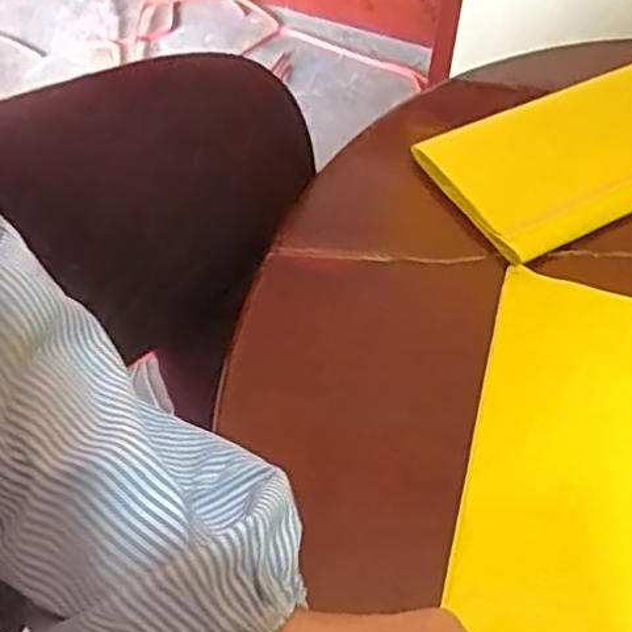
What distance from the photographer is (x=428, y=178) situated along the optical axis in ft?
1.670

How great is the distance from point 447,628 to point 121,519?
129 millimetres

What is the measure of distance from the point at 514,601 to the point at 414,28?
124.2 centimetres

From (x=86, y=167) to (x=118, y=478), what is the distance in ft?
0.819

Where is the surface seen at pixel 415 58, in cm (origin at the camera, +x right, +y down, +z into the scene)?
(19.1, -48.6, 143.8)

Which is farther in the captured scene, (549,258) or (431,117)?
(431,117)

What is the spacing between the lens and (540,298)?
0.450m

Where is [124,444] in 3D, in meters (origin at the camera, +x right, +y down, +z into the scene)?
(-0.074, 0.050, 0.301)

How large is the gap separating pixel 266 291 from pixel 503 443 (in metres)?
0.173

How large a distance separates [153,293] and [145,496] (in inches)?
9.13

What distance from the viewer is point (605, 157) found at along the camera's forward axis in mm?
536

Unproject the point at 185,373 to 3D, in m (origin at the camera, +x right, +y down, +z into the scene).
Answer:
(-0.086, 0.039, 0.514)

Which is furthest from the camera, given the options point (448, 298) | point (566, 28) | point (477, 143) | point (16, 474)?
point (566, 28)

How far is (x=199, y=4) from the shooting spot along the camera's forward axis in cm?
153.2

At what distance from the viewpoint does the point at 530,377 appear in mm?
419

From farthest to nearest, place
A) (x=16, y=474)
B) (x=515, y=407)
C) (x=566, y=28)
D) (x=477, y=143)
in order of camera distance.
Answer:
(x=566, y=28) > (x=477, y=143) > (x=515, y=407) > (x=16, y=474)

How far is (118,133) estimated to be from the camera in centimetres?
47.3

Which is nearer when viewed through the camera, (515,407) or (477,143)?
(515,407)

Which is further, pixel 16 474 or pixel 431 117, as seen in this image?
pixel 431 117

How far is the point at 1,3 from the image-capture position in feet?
5.042

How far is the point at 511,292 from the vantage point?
1.482 feet

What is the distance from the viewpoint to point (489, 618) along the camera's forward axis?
0.355 metres

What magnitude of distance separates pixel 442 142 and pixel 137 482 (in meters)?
0.334
